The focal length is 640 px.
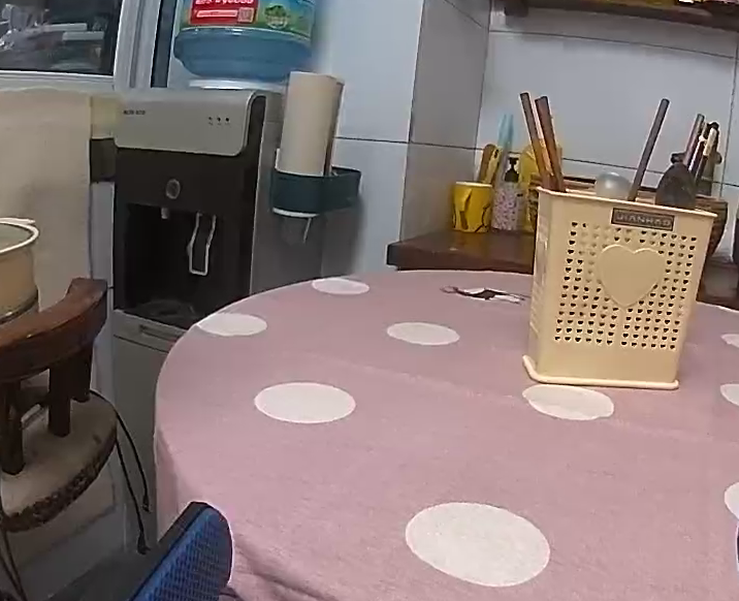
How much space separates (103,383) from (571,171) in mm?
1146

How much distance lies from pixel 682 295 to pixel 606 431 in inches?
5.88

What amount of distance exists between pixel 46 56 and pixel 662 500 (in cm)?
119.4

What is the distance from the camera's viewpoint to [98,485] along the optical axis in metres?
1.19

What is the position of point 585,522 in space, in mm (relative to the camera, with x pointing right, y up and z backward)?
(112, -118, -307)

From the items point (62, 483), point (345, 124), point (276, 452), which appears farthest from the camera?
point (345, 124)

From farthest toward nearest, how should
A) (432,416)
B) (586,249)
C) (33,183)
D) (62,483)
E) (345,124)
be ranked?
(345,124) → (33,183) → (62,483) → (586,249) → (432,416)

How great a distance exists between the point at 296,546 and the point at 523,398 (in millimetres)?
249

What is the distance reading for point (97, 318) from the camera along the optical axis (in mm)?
613

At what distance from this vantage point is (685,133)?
1.29 m

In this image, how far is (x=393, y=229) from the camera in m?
1.22

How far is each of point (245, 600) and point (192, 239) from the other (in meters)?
0.89

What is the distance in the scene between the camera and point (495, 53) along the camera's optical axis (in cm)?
145.4

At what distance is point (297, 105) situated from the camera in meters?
1.00

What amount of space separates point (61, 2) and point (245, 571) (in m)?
1.17

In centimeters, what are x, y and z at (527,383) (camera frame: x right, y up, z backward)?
(12.8, -6.8, -50.0)

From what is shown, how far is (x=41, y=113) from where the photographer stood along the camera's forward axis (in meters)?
0.97

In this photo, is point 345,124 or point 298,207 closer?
point 298,207

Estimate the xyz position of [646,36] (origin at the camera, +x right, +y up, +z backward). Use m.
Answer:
(0.622, 0.628, -1.284)

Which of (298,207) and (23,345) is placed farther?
(298,207)

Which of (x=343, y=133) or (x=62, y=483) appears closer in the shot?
(x=62, y=483)

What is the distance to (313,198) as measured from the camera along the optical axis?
1.04 metres

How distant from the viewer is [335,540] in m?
0.29
